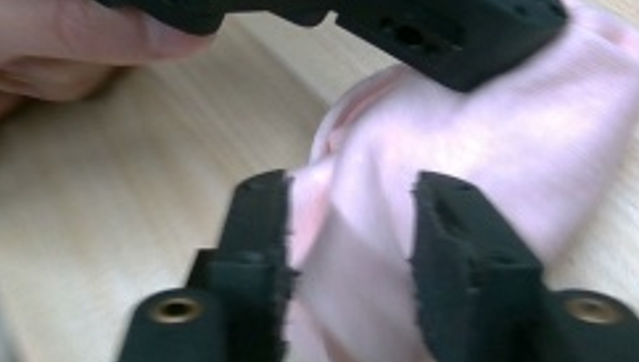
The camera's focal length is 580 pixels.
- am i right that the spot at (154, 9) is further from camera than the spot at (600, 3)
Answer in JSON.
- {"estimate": false}
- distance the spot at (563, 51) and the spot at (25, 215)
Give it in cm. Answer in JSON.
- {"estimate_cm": 15.5}
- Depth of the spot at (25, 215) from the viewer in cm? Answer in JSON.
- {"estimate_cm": 17.3}
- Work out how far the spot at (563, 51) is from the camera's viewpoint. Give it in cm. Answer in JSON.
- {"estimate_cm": 11.3}
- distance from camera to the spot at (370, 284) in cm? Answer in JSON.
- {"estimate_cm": 10.0}
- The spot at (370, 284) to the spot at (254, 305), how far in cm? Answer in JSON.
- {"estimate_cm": 3.6}
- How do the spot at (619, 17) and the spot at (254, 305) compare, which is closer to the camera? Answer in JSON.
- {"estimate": "spot at (254, 305)"}
